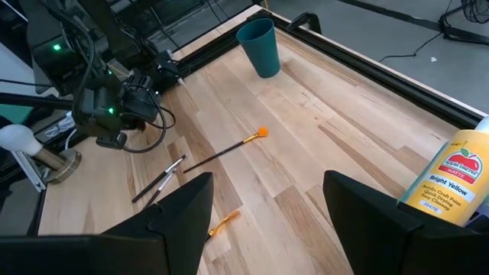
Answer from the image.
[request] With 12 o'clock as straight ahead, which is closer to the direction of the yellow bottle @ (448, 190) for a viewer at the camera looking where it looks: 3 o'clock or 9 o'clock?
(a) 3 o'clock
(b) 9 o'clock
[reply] a
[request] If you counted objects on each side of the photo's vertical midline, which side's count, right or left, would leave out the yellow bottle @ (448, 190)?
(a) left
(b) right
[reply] a
